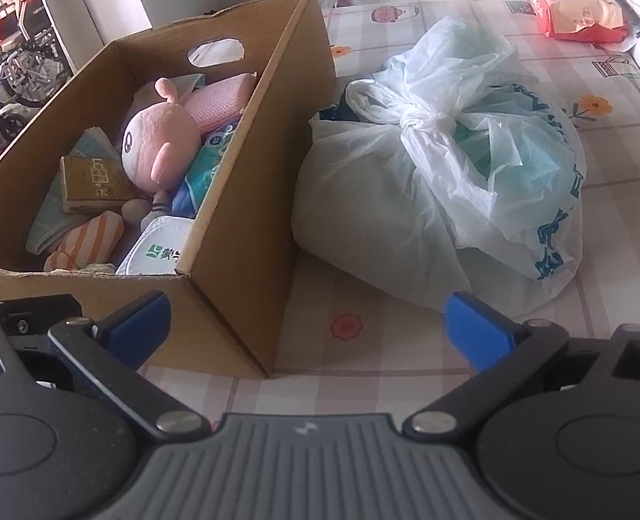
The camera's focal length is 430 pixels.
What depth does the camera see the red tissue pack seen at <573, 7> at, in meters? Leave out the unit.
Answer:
0.407
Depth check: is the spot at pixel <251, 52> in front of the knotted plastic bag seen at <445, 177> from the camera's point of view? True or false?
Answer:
False.
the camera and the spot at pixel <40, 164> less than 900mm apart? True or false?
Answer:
True.
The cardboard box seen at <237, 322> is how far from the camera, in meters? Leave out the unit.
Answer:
0.232
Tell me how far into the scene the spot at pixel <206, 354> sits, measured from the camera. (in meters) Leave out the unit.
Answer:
0.254
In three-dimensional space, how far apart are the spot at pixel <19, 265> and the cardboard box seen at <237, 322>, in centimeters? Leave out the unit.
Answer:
28.1
